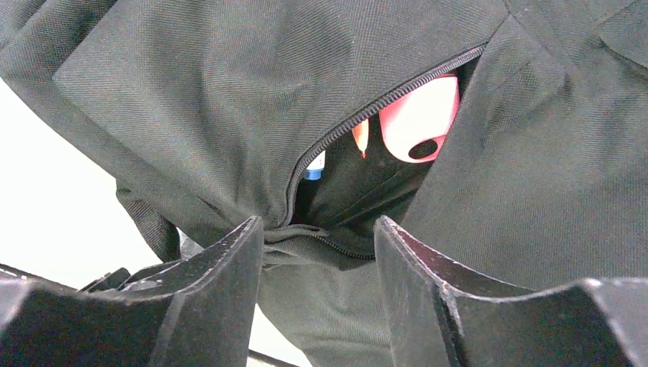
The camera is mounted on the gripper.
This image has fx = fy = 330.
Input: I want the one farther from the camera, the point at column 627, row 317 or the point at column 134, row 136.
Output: point at column 134, row 136
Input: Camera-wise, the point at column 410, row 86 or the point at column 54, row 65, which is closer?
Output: point at column 410, row 86
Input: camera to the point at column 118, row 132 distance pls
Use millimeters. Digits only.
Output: 185
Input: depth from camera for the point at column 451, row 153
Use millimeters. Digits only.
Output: 164
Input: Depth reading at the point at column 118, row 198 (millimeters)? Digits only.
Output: 240
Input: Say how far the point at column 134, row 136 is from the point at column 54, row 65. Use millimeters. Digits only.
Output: 60
